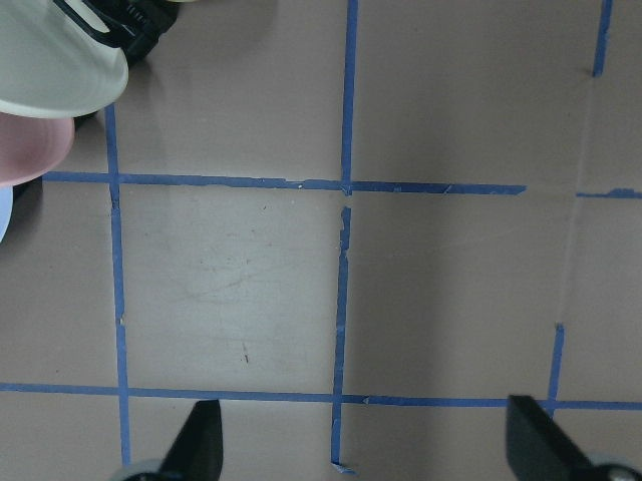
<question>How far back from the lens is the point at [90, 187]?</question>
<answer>Depth: 48.3cm.</answer>
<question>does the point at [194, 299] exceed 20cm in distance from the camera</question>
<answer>yes</answer>
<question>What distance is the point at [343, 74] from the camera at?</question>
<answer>Roughly 46.2cm from the viewpoint.</answer>
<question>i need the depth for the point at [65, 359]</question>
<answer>I'd say 51.9cm.</answer>
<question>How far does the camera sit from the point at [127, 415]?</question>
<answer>Around 53.1cm.</answer>
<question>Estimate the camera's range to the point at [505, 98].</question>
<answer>I'd estimate 46.4cm.</answer>
